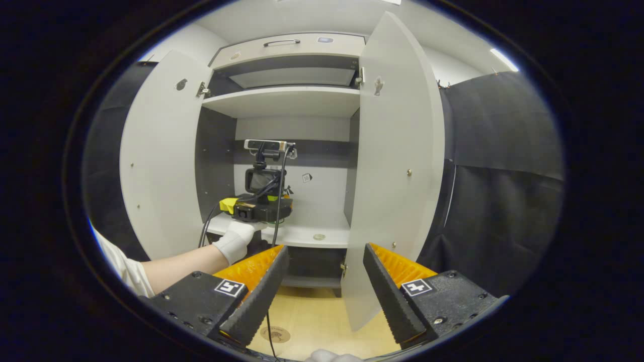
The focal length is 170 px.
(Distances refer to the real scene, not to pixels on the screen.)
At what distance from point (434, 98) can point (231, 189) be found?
0.76 metres

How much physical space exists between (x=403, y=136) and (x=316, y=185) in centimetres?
52.3

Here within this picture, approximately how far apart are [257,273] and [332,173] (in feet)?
1.95

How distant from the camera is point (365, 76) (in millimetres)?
299

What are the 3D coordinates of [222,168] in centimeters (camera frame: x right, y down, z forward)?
(-40.6, -7.6, 55.8)

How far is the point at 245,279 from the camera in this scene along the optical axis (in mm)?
80

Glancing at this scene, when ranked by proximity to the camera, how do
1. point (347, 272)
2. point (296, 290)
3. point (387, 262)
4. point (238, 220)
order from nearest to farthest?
point (387, 262), point (238, 220), point (347, 272), point (296, 290)

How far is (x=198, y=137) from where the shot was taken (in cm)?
37.5

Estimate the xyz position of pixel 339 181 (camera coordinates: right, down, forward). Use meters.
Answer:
(0.074, -0.017, 0.674)

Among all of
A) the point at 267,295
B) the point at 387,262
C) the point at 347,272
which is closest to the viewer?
the point at 267,295

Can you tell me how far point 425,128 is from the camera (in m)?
0.13

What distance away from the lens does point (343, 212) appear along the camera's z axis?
2.255 ft

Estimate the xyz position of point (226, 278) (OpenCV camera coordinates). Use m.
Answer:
(-0.065, 0.071, 0.075)

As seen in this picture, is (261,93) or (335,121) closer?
(261,93)

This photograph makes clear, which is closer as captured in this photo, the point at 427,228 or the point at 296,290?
the point at 427,228

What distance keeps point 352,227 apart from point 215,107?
622 mm

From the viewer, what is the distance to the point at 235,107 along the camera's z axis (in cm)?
44.4

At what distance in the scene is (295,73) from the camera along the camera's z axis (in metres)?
0.47

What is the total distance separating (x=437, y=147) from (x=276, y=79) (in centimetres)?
67.9

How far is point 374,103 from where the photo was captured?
26.7 centimetres

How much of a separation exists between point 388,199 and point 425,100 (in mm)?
162

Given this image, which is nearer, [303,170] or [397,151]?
[397,151]

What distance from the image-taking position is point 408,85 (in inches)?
5.54
